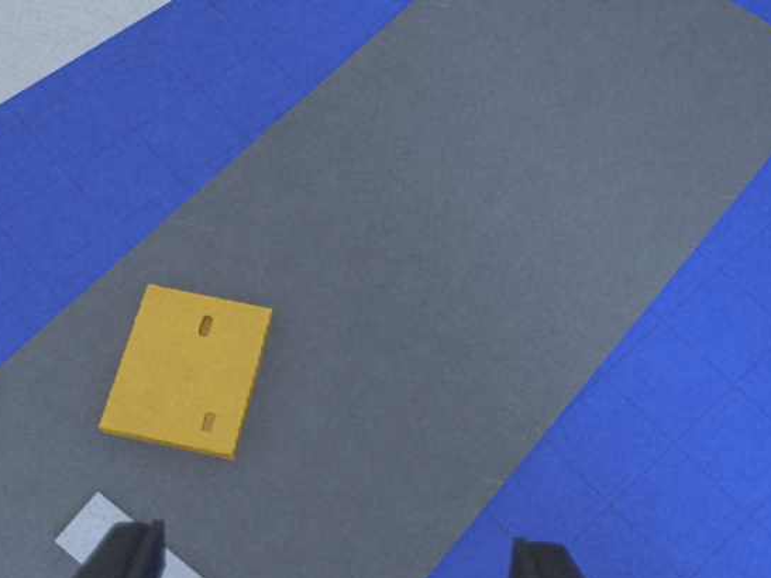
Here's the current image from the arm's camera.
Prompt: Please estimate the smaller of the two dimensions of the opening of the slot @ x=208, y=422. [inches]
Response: 0.2 inches

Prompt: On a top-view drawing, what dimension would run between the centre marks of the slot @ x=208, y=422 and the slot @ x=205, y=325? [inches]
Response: 1.8 inches

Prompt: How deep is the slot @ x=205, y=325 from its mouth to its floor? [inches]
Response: 0.2 inches

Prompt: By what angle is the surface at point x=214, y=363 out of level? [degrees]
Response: 0°

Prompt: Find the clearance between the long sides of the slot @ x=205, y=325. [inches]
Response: 0.2 inches

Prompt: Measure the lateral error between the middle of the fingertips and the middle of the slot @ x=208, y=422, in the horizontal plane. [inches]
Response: 3.9 inches

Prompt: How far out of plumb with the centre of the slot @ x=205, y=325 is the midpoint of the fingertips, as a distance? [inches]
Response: 5.6 inches

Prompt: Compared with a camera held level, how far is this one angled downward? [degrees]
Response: 63°

